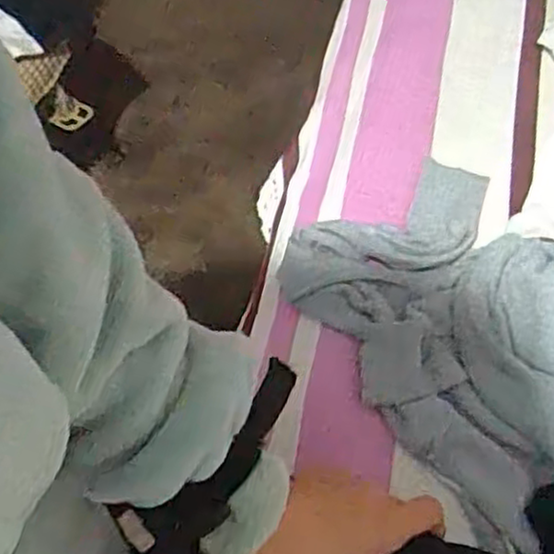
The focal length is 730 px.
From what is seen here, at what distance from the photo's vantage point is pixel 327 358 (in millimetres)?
660

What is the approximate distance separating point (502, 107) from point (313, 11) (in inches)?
42.36

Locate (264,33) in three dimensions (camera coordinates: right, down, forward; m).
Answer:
(-0.033, -0.645, 1.882)

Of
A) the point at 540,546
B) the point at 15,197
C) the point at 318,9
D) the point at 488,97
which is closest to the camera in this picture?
the point at 15,197

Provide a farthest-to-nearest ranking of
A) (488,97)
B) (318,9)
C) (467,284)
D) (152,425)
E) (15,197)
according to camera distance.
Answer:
(318,9), (488,97), (467,284), (152,425), (15,197)

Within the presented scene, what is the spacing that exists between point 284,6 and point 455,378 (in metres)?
1.46

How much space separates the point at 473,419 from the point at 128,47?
52.11 inches

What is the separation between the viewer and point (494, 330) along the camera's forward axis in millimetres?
611

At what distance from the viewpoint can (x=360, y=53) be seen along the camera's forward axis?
89.1 cm

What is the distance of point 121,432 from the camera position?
36.8 centimetres

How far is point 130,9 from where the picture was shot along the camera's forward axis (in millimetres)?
1642

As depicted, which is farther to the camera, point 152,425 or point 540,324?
point 540,324

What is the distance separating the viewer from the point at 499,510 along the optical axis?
589mm

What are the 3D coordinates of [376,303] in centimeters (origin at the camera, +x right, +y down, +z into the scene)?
(8.9, 2.3, 64.7)

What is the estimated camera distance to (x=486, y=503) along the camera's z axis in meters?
0.59

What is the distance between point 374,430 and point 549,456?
0.472 ft

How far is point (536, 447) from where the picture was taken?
1.929ft

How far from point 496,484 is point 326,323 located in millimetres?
195

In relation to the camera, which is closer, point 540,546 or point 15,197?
point 15,197

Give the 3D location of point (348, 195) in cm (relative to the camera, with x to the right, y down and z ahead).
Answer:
(9.4, -10.7, 94.2)

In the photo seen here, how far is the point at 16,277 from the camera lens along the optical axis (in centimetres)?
30.3

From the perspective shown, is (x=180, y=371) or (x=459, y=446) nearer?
(x=180, y=371)

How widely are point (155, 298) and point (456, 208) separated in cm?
43.2
